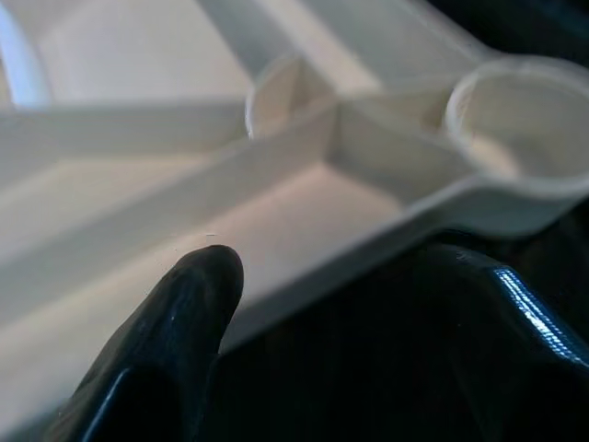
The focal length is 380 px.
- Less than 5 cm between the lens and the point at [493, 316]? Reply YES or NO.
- NO
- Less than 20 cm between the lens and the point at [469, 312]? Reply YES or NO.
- YES
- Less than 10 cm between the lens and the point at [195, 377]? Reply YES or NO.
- YES
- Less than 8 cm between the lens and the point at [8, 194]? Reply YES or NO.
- NO
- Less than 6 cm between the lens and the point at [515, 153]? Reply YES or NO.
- NO
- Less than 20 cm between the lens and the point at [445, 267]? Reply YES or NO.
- YES
